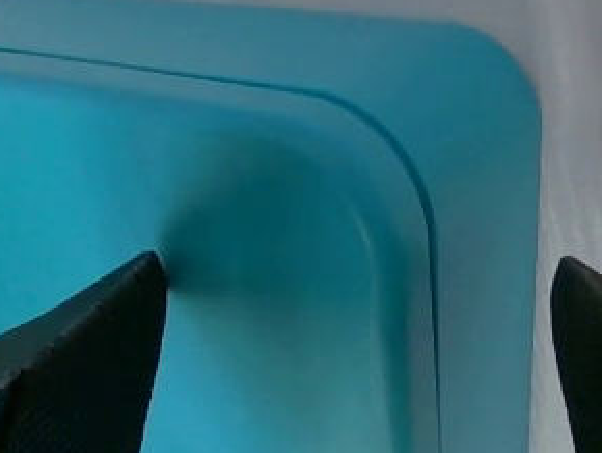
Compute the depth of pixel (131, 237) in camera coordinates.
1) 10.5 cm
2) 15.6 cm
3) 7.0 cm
2
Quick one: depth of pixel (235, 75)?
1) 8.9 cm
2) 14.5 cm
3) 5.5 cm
2
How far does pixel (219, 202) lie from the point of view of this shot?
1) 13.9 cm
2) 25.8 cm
1
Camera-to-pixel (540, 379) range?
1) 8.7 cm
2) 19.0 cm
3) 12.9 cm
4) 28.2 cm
2
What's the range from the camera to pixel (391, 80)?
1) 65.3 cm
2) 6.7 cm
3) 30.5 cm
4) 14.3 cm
4
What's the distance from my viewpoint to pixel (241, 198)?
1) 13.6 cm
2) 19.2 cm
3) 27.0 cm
1
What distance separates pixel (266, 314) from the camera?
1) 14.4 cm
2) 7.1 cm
1
